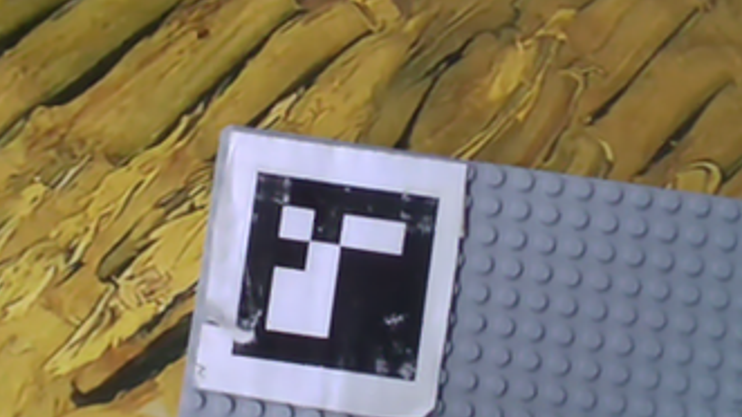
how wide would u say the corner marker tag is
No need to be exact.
Approx. 66 millimetres.
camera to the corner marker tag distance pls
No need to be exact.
Approx. 273 millimetres.
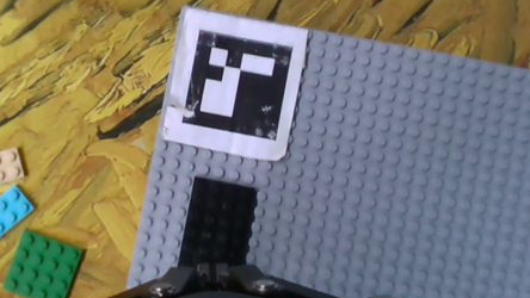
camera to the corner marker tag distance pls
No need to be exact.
Approx. 281 millimetres.
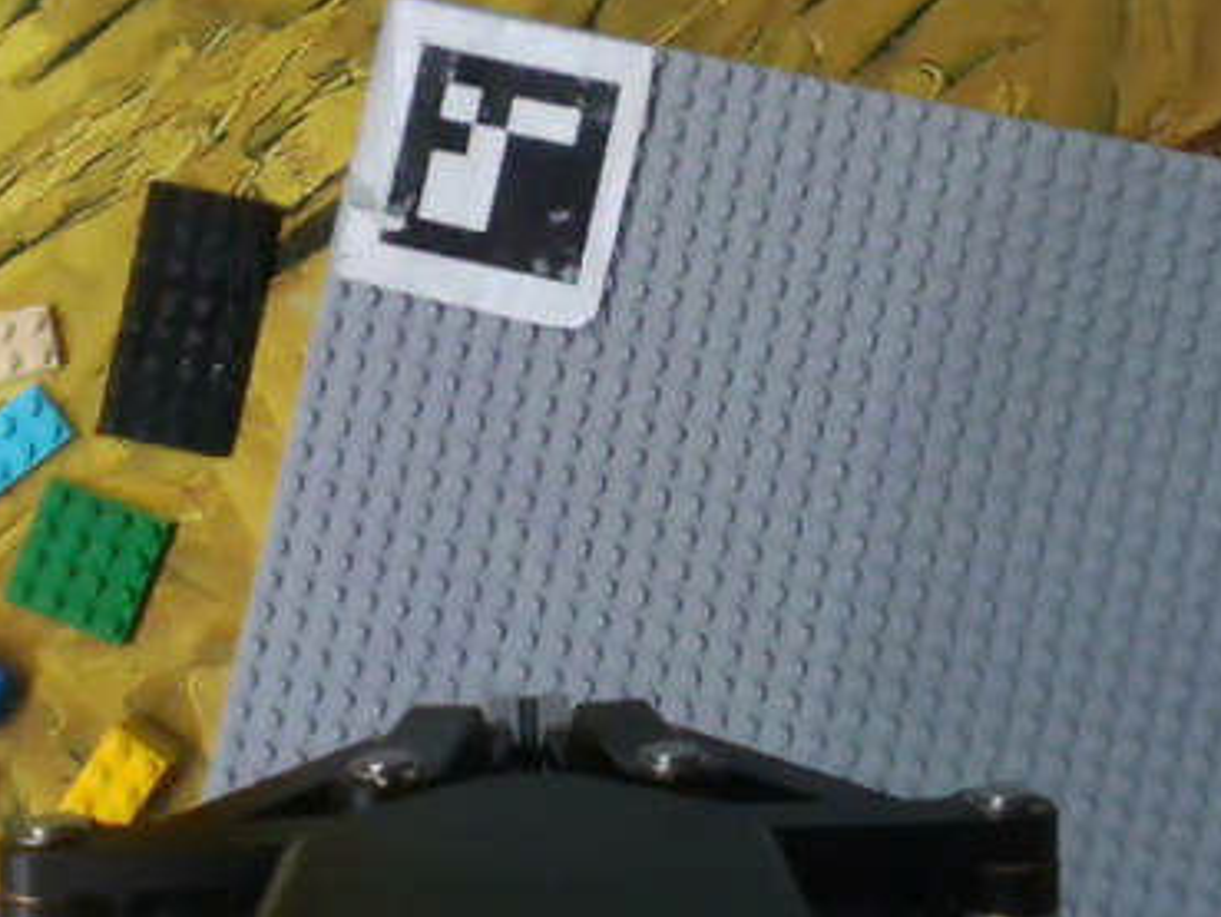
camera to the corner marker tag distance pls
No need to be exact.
Approx. 361 millimetres.
